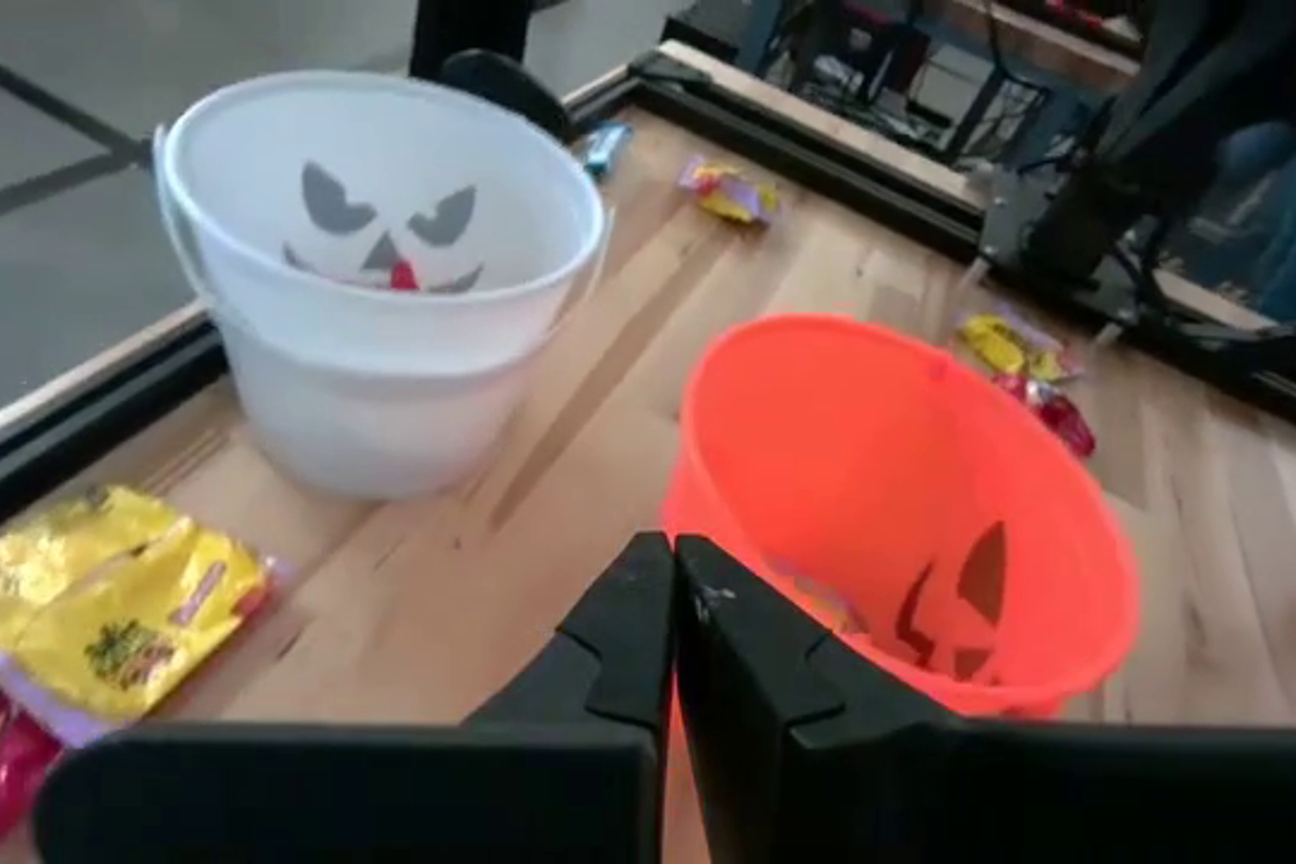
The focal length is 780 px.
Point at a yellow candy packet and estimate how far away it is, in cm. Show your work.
Pixel: (109, 591)
Endpoints: (29, 676), (150, 498)
Span in pixels = √((150 - 29)² + (676 - 498)²) = 215 px
Actual span ≈ 7.3 cm
Depth = focal length · actual span / span in pixels = 780 · 7.3 / 215 = 26.5 cm
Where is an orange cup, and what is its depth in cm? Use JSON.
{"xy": [872, 476], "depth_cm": 31.1}
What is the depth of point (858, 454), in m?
0.308
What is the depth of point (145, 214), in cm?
172.3
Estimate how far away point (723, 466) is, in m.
0.302
